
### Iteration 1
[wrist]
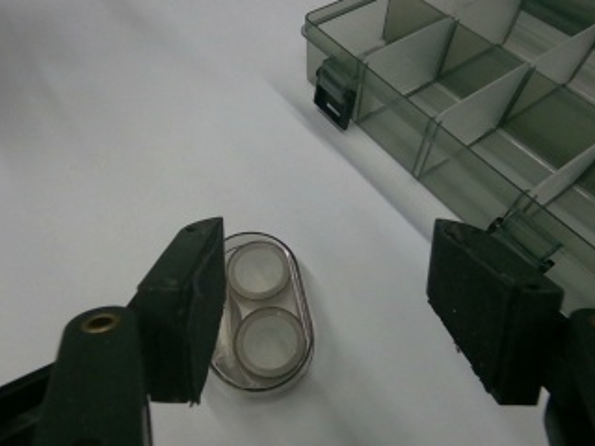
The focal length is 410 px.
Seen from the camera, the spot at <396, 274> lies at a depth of 18.0 cm.

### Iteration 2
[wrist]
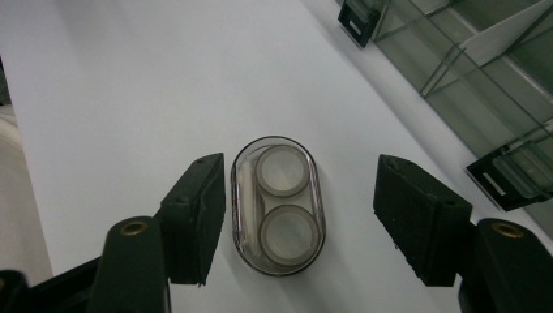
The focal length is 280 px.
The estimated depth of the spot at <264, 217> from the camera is 12.4 cm.
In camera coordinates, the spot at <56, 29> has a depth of 19.5 cm.
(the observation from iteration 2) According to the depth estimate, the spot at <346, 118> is 16.2 cm from the camera.
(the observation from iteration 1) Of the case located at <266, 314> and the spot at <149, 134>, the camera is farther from the spot at <149, 134>.
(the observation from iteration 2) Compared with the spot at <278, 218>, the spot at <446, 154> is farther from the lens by 2.8 cm.
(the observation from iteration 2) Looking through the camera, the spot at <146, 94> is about 17.3 cm away.
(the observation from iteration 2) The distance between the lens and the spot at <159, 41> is 18.8 cm.
